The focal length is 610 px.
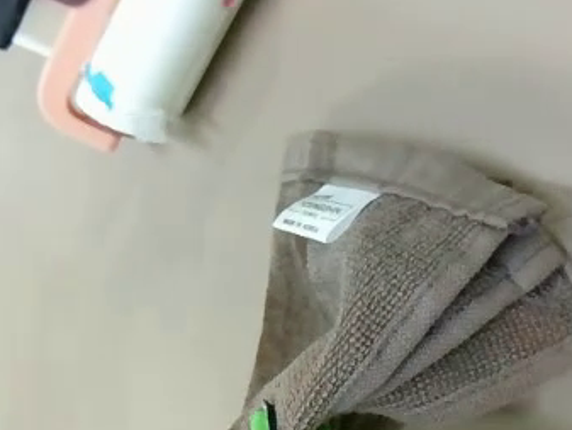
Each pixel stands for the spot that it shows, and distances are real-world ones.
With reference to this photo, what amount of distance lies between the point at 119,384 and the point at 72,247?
0.312 ft

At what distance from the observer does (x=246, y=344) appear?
0.940 feet

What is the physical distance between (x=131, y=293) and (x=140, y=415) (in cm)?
7.0

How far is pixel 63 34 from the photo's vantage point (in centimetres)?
28.0

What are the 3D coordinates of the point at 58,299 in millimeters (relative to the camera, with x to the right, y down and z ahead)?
(-150, 54, 388)

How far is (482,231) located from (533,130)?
64 millimetres

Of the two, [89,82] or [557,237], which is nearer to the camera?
[557,237]

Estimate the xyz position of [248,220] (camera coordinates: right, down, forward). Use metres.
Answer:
(-0.017, 0.002, 0.290)

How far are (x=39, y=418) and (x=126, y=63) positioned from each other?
0.268m

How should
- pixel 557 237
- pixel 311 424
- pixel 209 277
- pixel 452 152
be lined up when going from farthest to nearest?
pixel 209 277 > pixel 452 152 > pixel 557 237 > pixel 311 424

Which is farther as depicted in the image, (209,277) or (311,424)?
(209,277)

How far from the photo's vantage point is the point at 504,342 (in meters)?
0.174

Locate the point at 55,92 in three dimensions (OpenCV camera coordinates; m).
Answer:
(-0.112, -0.061, 0.287)

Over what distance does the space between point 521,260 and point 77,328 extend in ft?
0.949

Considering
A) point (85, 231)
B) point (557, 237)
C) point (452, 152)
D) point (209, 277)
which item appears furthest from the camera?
point (85, 231)

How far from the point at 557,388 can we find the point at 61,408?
31.5 cm

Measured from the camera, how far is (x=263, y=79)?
290mm

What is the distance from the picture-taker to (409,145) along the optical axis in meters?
0.239

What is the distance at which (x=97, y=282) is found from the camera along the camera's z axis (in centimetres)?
36.1

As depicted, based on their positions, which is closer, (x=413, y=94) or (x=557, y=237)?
(x=557, y=237)

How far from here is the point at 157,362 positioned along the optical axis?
0.324 meters

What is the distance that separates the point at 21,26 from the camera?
283mm

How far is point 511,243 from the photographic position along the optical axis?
0.572 ft
